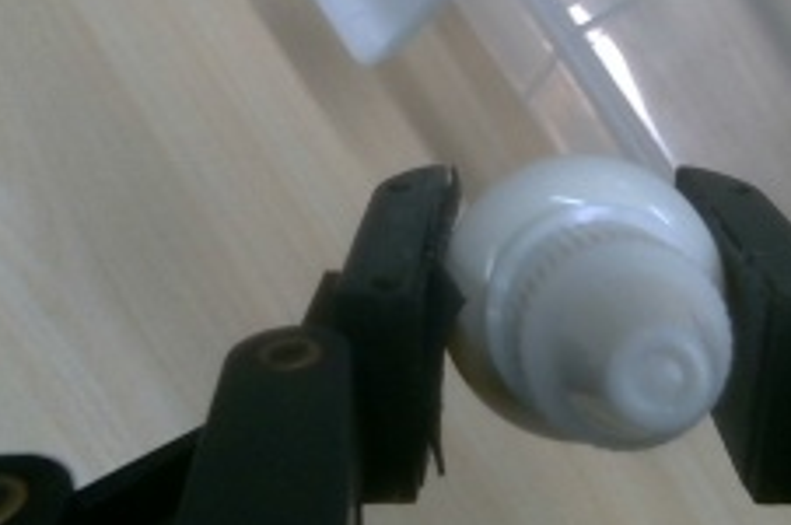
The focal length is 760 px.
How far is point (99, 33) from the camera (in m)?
0.244
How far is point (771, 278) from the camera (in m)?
0.077
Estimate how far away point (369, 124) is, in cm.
25.1
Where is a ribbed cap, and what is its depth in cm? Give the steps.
Location: (586, 281)
Edges: (505, 334), (729, 334)
Apparent span = 729 - 505 = 224 px
Physical span ≈ 2.2 cm
Depth = focal length · physical span / apparent span = 760 · 2.2 / 224 = 7.5 cm
